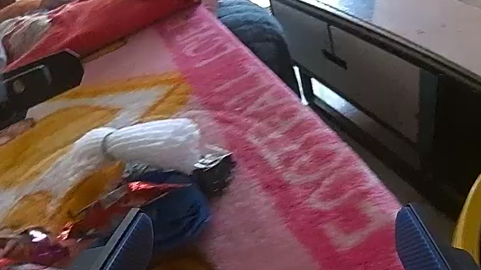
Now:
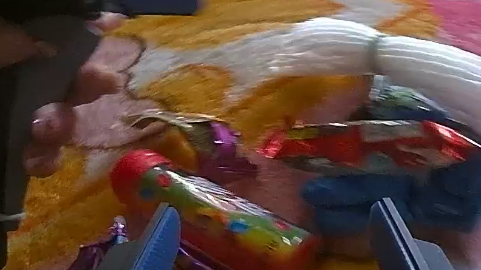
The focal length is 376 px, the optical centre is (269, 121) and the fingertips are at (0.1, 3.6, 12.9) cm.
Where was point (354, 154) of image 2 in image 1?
[103, 219]
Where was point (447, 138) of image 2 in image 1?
[136, 190]
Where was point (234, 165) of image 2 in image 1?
[49, 250]
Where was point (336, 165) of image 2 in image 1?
[98, 230]
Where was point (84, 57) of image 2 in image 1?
out of view
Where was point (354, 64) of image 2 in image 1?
[102, 159]
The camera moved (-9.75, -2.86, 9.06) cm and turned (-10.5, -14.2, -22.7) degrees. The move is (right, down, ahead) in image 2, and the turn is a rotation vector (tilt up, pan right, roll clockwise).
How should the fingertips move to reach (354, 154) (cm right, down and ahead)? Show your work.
In image 1: (103, 219)
Lens distortion: too large to triangulate
Depth by eye: about 16.2 cm
Right of the camera = (x - centre x) * depth / focal length = (354 - 269) * 16.2 / 376 = 3.7 cm
Down from the camera = (y - centre y) * depth / focal length = (154 - 121) * 16.2 / 376 = 1.4 cm
From the fingertips = (right, down, depth) - fingertips = (3.7, 1.4, 16.2) - (0.1, 3.6, 12.9) = (3.6, -2.2, 3.3) cm
Would closing now pinch that exact spot? no
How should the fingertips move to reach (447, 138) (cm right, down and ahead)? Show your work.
In image 1: (136, 190)
Lens distortion: too large to triangulate
Depth by eye: about 13.7 cm
Right of the camera: about 7.1 cm
Down from the camera: about 0.7 cm
From the fingertips = (right, down, depth) - fingertips = (7.1, 0.7, 13.7) - (0.1, 3.6, 12.9) = (7.0, -2.9, 0.8) cm
Would closing now pinch that exact spot? no
